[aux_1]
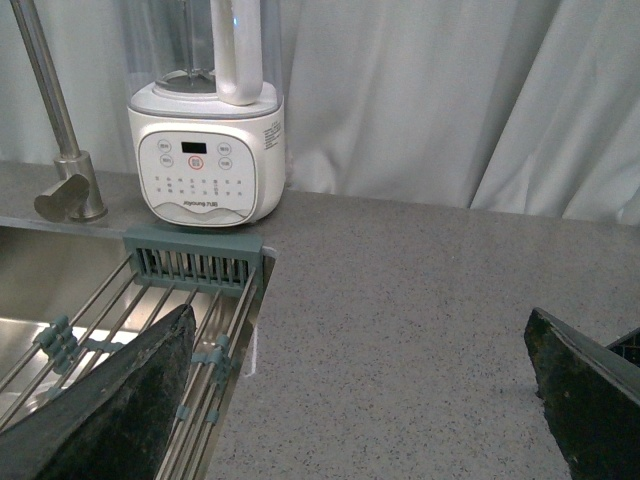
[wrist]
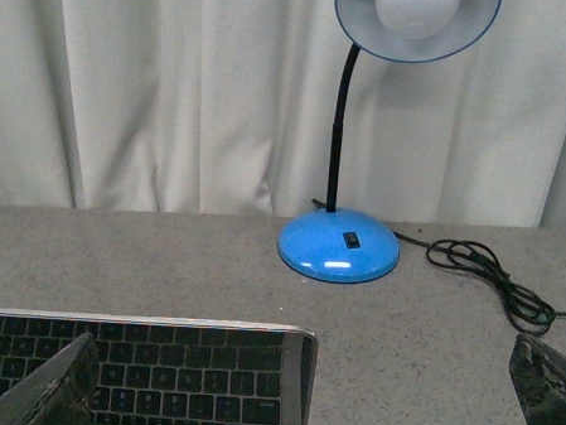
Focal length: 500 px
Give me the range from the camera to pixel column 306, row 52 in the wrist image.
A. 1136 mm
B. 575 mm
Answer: B
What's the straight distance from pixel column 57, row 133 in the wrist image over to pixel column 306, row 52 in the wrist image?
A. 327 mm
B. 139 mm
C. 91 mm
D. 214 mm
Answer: A
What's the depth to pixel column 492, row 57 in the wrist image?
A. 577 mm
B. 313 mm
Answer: A
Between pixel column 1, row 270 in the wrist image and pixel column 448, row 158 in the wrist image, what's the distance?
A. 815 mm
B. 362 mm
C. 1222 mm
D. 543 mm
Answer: D
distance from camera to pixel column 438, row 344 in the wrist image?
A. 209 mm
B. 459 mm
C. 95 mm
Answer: B
